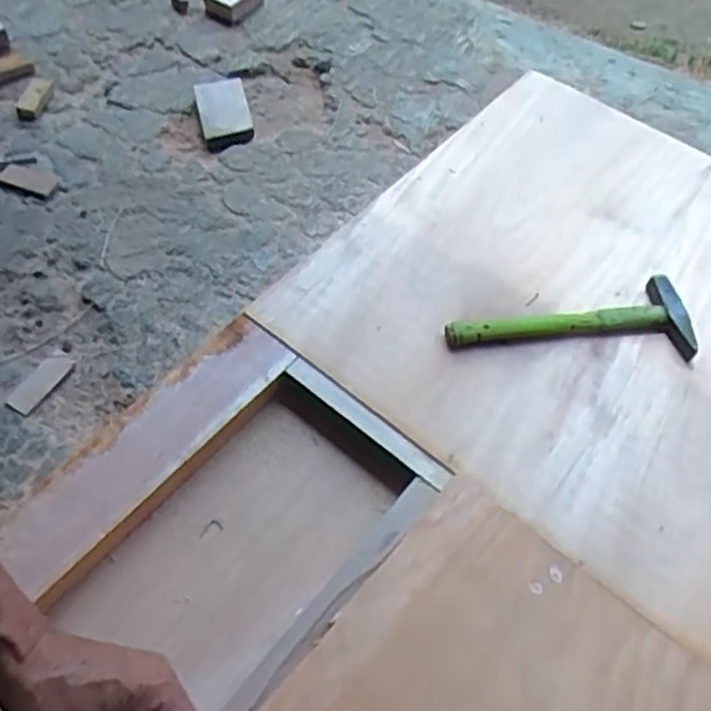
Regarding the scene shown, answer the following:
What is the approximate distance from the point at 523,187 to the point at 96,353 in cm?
51.3

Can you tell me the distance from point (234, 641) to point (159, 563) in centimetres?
9.0

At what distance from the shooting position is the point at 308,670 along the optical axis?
0.546 m

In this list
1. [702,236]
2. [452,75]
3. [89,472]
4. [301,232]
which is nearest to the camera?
[89,472]

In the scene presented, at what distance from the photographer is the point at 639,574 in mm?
593

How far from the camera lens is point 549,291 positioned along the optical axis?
0.742 meters

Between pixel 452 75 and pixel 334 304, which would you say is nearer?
pixel 334 304

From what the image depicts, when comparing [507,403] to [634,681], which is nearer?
[634,681]

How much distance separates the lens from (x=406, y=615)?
0.567m

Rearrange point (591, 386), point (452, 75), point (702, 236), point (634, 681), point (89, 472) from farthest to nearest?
point (452, 75) → point (702, 236) → point (591, 386) → point (89, 472) → point (634, 681)

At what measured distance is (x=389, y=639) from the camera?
1.836 ft

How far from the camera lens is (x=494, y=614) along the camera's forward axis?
1.871 ft

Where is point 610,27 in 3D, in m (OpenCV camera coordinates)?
(0.490, -0.631, 1.364)

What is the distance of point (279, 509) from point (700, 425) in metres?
0.392

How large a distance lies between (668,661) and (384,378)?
316 millimetres

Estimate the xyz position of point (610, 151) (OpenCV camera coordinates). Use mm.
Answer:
(307, -246, 865)

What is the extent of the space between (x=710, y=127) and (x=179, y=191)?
2.515ft

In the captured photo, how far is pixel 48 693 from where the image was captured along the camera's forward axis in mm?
407

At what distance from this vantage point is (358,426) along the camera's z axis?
653mm

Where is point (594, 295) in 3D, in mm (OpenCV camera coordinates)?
(247, -63, 749)

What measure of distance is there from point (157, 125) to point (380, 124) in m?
0.316

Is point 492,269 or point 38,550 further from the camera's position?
point 492,269

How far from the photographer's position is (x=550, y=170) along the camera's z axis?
2.741 feet
